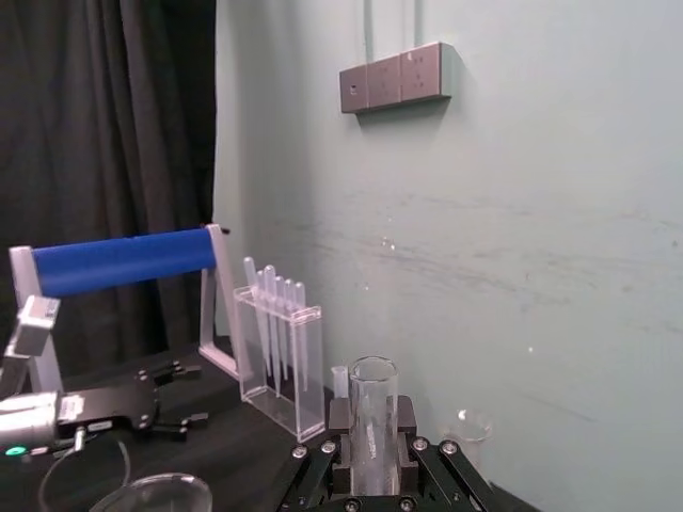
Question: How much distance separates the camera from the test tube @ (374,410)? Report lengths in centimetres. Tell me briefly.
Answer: It's 14.7 cm away.

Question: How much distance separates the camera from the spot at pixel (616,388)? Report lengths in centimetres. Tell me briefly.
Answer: It's 62.2 cm away.

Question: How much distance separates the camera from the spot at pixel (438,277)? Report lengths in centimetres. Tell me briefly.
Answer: It's 83.9 cm away.

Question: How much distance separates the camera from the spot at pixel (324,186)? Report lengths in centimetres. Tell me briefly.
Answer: It's 106.0 cm away.

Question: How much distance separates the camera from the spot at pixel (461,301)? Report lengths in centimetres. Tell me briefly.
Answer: It's 80.6 cm away.

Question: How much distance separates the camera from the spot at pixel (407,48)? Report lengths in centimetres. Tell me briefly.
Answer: It's 80.3 cm away.

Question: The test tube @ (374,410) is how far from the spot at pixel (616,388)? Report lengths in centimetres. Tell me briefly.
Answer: Just about 63.3 cm.

